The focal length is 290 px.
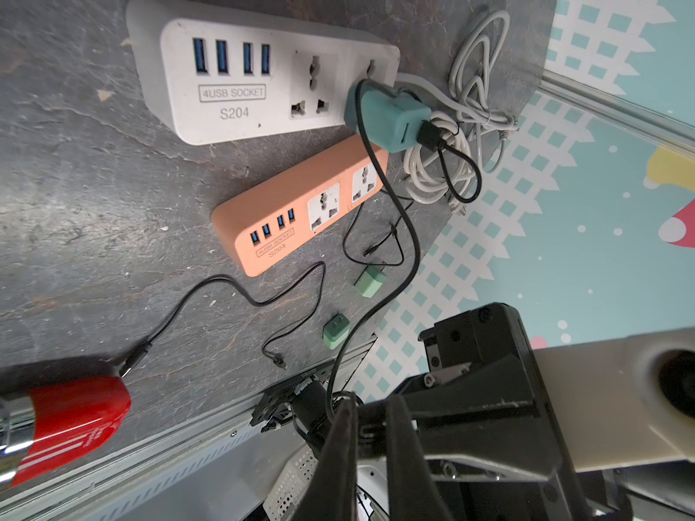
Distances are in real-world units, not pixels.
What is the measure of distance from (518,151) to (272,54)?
721mm

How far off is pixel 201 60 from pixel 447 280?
70.0 cm

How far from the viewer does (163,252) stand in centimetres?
20.2

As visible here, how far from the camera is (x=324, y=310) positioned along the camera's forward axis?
1.466 feet

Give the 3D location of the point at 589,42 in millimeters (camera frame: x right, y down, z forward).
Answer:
(459, -386, 505)

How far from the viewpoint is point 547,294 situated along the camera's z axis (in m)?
0.63

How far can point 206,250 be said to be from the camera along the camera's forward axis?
22.7 centimetres

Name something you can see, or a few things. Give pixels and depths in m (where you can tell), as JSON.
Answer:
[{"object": "black cable", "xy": [416, 253]}, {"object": "teal adapter", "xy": [384, 119], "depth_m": 0.180}, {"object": "separate thin cable", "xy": [220, 279]}]

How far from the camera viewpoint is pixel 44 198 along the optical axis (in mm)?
144

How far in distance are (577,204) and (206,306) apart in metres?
0.74

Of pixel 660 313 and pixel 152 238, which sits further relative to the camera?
pixel 660 313

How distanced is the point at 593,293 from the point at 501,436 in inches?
25.79

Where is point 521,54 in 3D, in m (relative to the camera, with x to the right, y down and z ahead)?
(0.282, -0.312, 0.441)

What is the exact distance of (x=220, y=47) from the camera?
12.9cm

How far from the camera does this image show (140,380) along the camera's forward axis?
255mm

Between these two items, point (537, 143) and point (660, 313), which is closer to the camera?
point (660, 313)

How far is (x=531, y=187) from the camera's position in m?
0.66

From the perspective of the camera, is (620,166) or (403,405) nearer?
(403,405)
